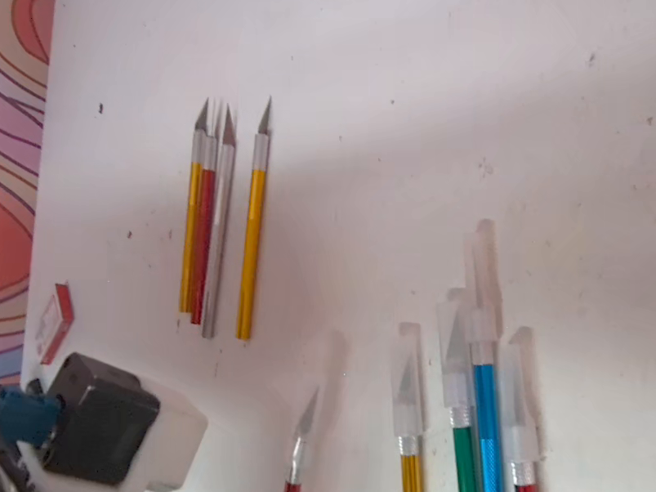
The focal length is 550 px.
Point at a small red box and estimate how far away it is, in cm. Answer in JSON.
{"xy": [58, 313], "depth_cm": 50.5}
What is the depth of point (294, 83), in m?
0.316
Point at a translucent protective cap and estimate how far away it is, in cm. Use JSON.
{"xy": [407, 347], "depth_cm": 24.9}
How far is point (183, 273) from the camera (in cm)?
36.9
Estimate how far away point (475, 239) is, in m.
0.229
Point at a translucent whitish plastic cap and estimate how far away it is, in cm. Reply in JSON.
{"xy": [521, 442], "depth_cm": 20.2}
